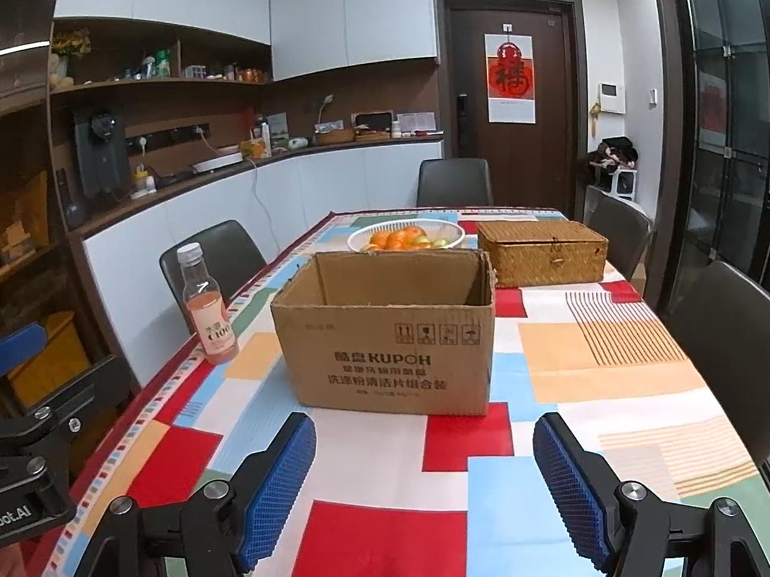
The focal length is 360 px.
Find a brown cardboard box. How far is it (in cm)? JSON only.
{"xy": [394, 333], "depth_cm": 35.3}
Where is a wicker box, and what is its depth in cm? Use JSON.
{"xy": [551, 251], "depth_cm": 66.6}
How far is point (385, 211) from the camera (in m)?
1.33
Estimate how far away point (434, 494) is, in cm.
32.3
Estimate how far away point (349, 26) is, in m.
1.57
